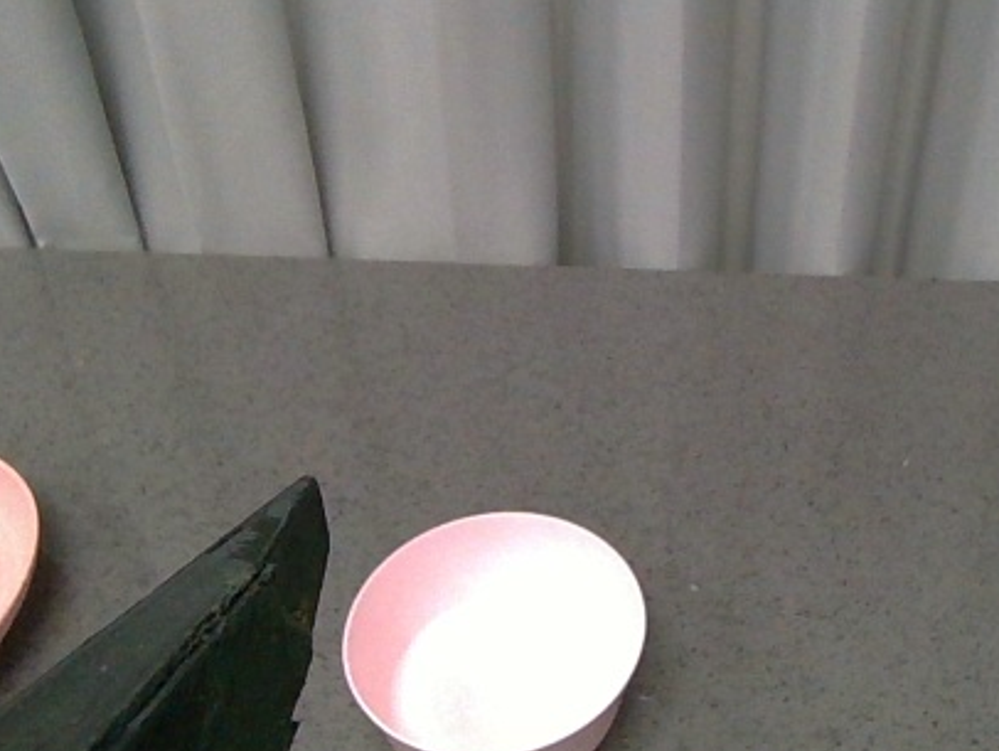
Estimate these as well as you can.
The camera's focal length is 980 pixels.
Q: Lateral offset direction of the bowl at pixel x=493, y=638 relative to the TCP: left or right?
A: I'd say left.
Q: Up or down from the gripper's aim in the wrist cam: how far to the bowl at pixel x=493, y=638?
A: Approximately 29.7 centimetres down.
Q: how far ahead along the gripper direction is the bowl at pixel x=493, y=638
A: Approximately 23.1 centimetres.
